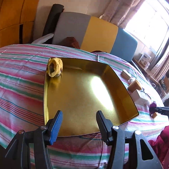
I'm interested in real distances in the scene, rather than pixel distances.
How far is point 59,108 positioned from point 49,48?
401 millimetres

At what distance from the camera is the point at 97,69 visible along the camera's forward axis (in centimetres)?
38.8

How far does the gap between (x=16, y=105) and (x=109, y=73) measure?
1.275ft

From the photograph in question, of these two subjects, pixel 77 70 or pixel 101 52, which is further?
pixel 101 52

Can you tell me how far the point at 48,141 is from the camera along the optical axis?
0.055 meters

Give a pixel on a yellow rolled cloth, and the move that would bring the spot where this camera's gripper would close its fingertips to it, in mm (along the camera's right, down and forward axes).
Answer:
(54, 68), offset (-87, -97, 119)

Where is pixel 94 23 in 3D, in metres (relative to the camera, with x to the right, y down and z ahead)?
(0.131, -0.752, 0.772)

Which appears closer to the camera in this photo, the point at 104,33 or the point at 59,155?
the point at 59,155

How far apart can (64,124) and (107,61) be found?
476 millimetres

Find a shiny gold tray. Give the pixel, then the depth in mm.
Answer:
[78,93], 264 mm

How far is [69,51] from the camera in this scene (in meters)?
0.473

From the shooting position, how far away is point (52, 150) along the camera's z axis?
0.123 m

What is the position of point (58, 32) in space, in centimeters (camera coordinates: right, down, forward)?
(-31.9, -66.5, 81.8)

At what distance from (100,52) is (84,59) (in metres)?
0.351

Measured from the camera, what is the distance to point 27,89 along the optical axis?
0.697ft

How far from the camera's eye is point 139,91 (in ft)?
1.135

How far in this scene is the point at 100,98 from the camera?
11.05 inches

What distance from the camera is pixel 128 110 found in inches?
10.06

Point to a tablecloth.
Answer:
[9, 72]

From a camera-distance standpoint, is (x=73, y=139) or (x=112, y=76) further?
(x=112, y=76)
